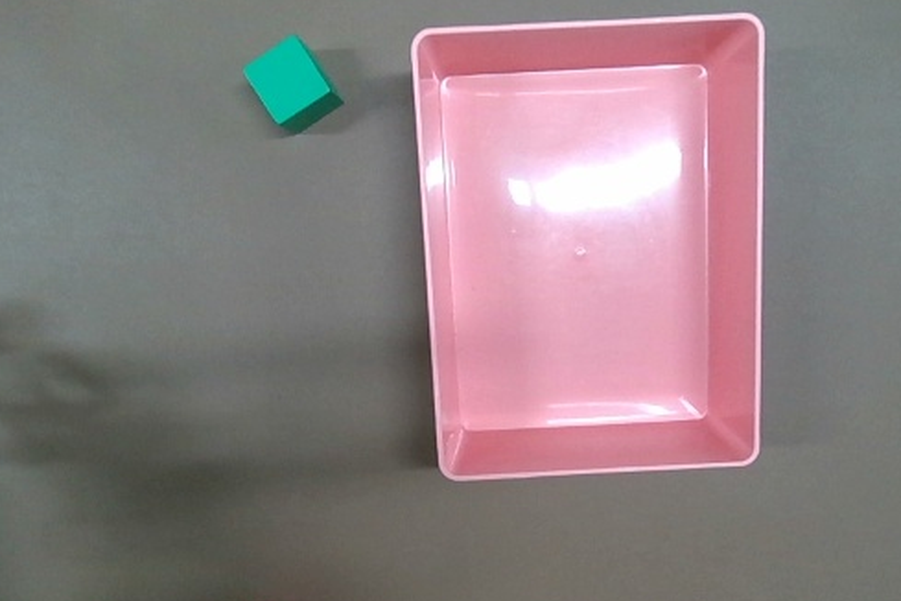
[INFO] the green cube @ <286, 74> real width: 5 centimetres.
